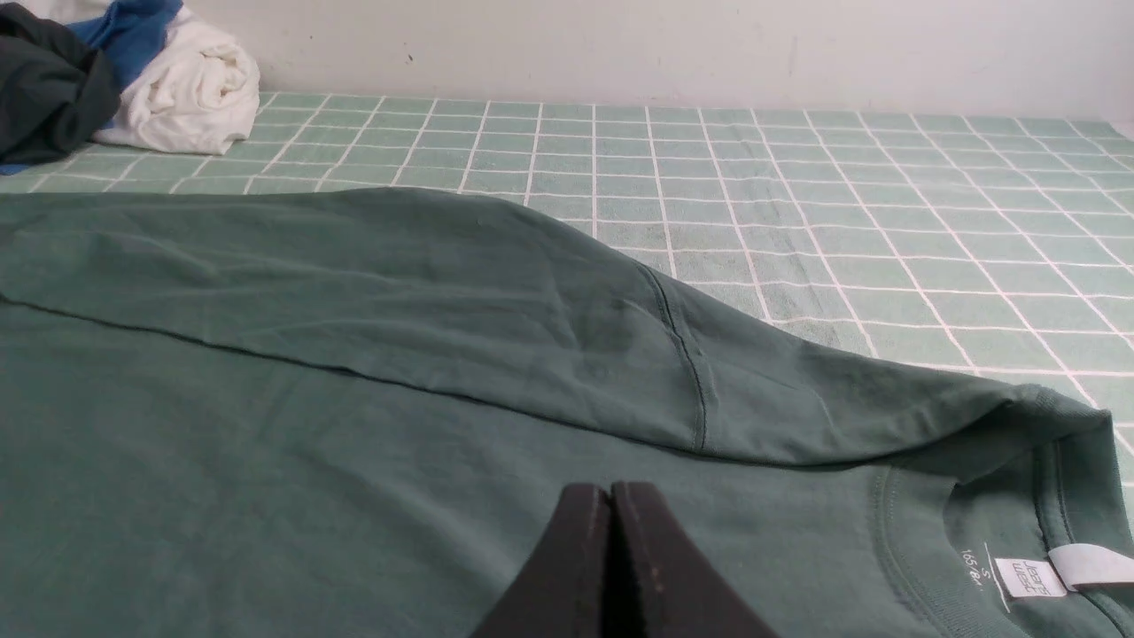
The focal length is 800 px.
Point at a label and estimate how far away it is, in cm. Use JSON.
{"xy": [1029, 577], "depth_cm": 30.1}
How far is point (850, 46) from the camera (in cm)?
71.8
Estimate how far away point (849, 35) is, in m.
0.713
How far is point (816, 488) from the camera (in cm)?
33.6
